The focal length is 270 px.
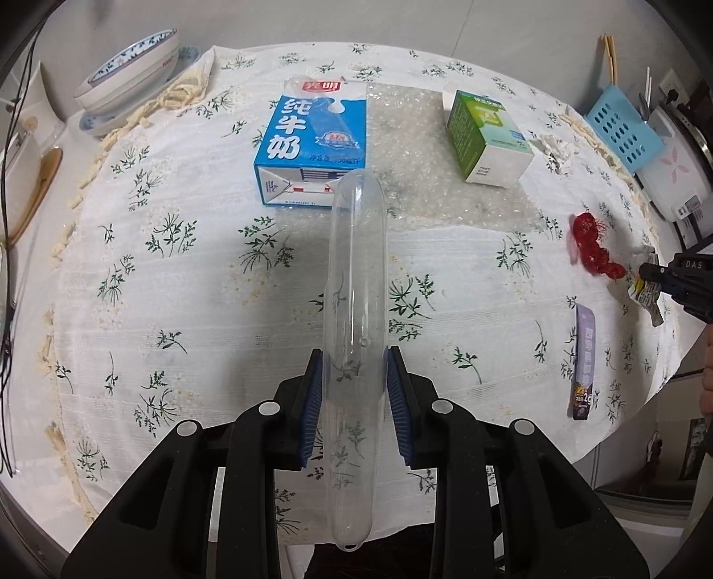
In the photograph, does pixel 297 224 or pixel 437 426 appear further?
pixel 297 224

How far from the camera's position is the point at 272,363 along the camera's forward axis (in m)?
0.15

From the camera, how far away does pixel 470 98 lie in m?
0.17

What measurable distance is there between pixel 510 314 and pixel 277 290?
0.16m

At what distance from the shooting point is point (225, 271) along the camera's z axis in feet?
0.54

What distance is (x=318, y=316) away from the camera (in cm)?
16.3

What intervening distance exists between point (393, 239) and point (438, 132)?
0.14 metres

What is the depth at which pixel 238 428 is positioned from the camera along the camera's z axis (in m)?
0.07

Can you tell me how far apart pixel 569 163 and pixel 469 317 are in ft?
0.90

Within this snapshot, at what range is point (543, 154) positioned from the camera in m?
0.25

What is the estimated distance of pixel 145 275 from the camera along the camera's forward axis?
15.7cm

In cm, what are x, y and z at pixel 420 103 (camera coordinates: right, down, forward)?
(7.0, -19.9, 23.2)

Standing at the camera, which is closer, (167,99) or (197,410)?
(197,410)

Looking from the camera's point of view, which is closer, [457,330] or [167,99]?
[457,330]

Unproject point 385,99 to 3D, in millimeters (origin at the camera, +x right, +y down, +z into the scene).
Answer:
(32, -198, 229)

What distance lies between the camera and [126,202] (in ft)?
0.56

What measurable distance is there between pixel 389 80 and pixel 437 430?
34.5 cm

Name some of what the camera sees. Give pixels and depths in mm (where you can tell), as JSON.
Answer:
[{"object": "purple sachet", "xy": [584, 364], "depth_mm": 167}, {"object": "green box", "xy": [485, 133], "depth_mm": 160}, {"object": "long clear plastic tube", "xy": [356, 276]}, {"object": "wooden spoon", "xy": [40, 191]}, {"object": "blue milk carton", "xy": [311, 147], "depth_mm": 143}]
